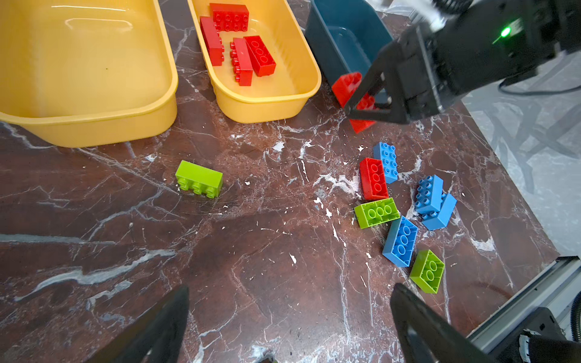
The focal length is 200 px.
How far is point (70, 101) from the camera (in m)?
0.249
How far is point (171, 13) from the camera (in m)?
0.354
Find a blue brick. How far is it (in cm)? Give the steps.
Position in the image: (400, 241)
Edge pixels: (394, 264), (406, 219)
Apparent span = √((406 − 394)² + (264 − 219)²) = 47 px
Actual span ≈ 7.0 cm
Distance = focal length × actual span ÷ apparent span = 200 × 7.0 ÷ 47 = 29.8 cm
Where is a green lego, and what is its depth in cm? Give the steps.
Position in the image: (200, 179)
Edge pixels: (176, 172), (221, 187)
Apparent span = √((221 − 176)² + (187 − 172)²) = 47 px
Actual span ≈ 5.2 cm
Distance = focal length × actual span ÷ apparent span = 200 × 5.2 ÷ 47 = 22.1 cm
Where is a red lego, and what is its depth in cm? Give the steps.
Position in the image: (261, 58)
Edge pixels: (254, 35), (267, 75)
Apparent span = √((267 − 254)² + (75 − 35)²) = 42 px
Actual span ≈ 7.2 cm
Distance = focal length × actual span ÷ apparent span = 200 × 7.2 ÷ 42 = 34.3 cm
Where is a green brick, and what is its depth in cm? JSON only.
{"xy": [378, 212], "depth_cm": 32.0}
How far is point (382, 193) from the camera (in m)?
0.331
